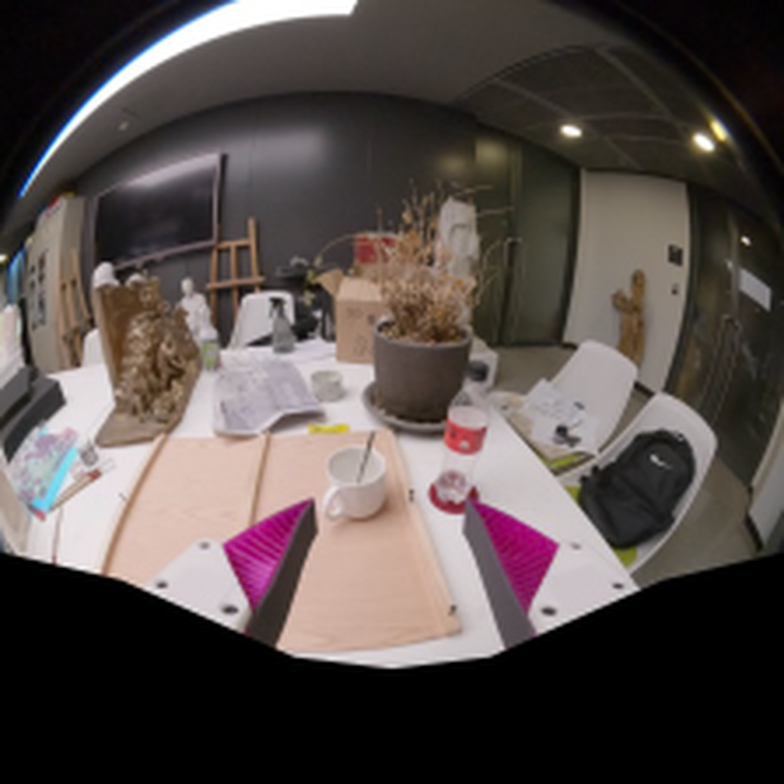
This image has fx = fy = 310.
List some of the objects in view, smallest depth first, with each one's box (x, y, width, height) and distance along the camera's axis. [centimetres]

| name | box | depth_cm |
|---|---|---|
| wooden board | [102, 430, 356, 221] | 35.2 |
| clear bottle with red label | [430, 364, 60, 150] | 40.1 |
| white mug | [322, 444, 63, 74] | 40.9 |
| potted dried plant | [368, 192, 126, 232] | 64.5 |
| cardboard box | [318, 270, 67, 94] | 91.7 |
| spray bottle | [270, 298, 28, 56] | 105.0 |
| white chair | [553, 340, 84, 108] | 116.7 |
| white chair | [228, 290, 66, 60] | 186.1 |
| wooden easel | [206, 217, 56, 109] | 212.3 |
| wooden statue | [612, 270, 32, 94] | 235.0 |

